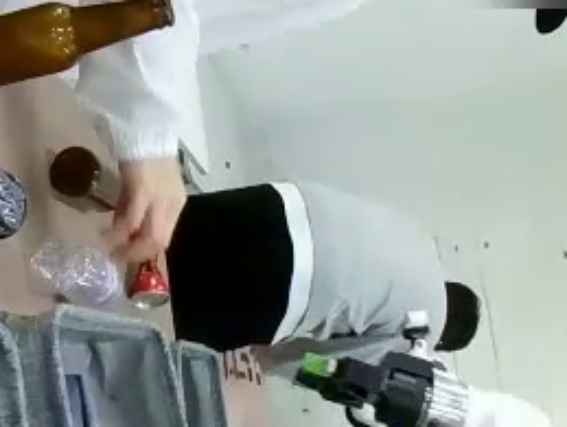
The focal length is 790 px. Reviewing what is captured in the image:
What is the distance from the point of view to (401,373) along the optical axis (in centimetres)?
95.2

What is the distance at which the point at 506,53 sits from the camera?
3.405 m

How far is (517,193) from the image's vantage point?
375.6 cm

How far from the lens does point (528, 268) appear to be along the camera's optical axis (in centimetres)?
368.6

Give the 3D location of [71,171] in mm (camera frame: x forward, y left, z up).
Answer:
(797, 217, 45)

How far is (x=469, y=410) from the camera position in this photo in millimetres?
947

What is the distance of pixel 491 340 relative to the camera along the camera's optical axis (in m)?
3.646

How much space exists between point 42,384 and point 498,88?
3.540m

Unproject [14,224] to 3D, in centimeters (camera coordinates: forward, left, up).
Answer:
(57.2, 20.1, -0.6)

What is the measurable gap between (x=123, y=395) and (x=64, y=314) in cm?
25.8

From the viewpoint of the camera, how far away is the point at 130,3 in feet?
1.827

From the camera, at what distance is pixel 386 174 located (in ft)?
12.725

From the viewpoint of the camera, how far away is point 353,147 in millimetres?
3920

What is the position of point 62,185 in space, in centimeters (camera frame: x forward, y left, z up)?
(79.8, 22.7, 3.1)
